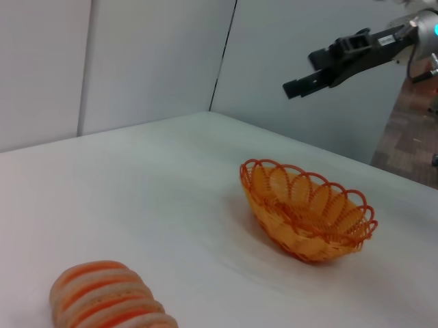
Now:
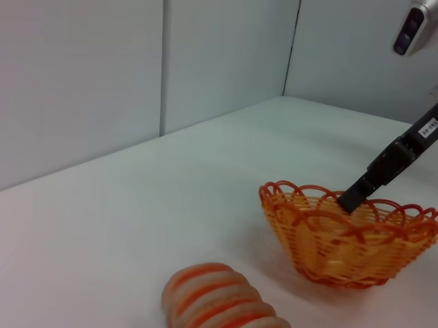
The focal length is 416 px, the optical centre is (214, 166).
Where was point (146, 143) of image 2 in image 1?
[61, 142]
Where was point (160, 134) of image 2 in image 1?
[77, 135]
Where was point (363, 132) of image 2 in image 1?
[278, 152]
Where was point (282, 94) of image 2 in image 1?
[209, 110]
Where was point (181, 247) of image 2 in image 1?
[80, 246]
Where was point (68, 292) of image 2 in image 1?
out of view
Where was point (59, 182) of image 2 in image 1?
out of view
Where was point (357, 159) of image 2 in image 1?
hidden
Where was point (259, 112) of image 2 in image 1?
[183, 124]
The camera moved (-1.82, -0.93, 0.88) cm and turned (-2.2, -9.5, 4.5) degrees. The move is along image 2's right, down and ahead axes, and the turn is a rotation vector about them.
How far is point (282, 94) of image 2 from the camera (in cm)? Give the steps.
In image 1: (209, 110)
Lens distortion: small
Corrected for the turn = (209, 110) rotated by (2.2, 9.5, -4.5) degrees = (273, 91)
Parallax in x = 273 − 282 = -9 px, too small to triangulate
Depth ≈ 90.6 cm
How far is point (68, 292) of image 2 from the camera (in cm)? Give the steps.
In image 1: out of view, so can't triangulate
Depth ≈ 29.3 cm
